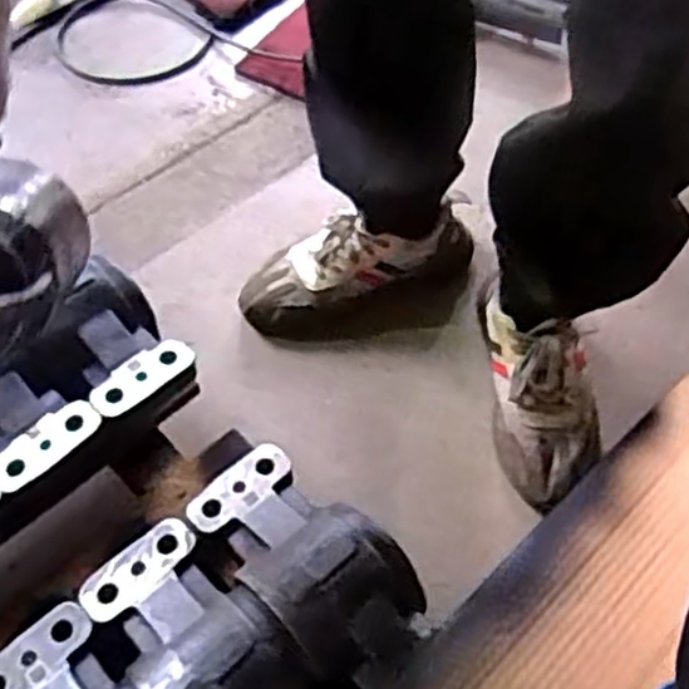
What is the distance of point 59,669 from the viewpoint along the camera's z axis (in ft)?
1.891

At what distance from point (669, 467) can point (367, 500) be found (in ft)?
1.002

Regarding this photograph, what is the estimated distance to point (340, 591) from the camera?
57.9 centimetres

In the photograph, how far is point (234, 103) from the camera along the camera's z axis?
1.100 metres

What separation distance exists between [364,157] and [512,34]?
514mm

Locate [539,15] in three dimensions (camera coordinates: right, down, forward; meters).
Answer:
(0.261, -0.442, 1.117)

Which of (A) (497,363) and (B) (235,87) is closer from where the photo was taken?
(A) (497,363)

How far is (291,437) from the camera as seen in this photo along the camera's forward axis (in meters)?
0.843

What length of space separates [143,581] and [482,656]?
0.761 ft

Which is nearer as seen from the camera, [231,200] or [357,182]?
[357,182]

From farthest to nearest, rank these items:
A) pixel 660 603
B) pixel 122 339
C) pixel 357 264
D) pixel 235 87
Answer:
pixel 235 87
pixel 357 264
pixel 122 339
pixel 660 603

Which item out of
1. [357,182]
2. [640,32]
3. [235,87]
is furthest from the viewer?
[235,87]

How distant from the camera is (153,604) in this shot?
594 millimetres

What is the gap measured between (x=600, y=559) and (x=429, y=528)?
267 mm

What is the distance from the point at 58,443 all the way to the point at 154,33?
0.709 meters

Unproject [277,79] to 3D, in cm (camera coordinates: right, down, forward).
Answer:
(-8.6, -34.6, 109.4)

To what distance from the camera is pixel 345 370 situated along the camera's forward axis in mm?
885

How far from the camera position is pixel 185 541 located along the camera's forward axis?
24.57 inches

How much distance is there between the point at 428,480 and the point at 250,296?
26.2 cm

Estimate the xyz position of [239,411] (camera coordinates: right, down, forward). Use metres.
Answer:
(-0.104, 0.063, 0.862)

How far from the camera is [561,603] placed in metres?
0.567

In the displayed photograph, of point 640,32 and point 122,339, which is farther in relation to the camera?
point 122,339

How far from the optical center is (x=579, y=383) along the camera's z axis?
83.9 centimetres
